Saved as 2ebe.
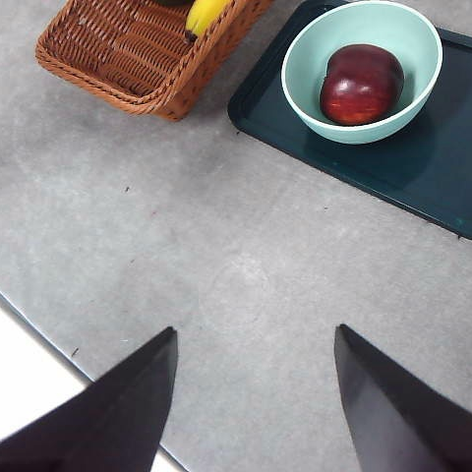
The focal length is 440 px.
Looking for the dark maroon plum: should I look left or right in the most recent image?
right
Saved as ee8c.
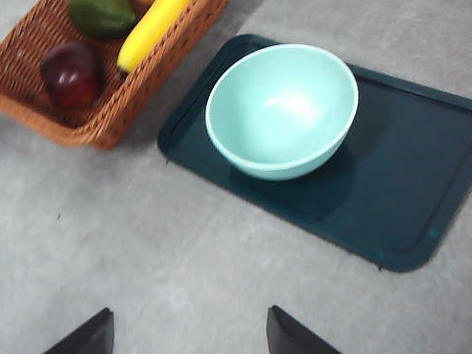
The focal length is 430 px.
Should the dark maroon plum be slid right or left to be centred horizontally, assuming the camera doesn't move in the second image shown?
right
